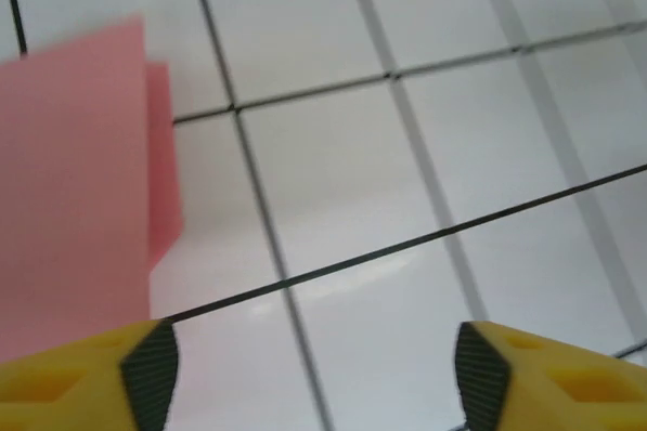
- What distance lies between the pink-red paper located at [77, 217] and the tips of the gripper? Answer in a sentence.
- I estimate 6.3 inches.
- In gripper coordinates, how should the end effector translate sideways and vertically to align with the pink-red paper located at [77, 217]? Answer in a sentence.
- You'd move 4.5 inches left and 1.3 inches down.
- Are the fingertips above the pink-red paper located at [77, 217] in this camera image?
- No.
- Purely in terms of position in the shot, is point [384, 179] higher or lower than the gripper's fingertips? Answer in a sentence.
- Point [384, 179] is higher in the shot.
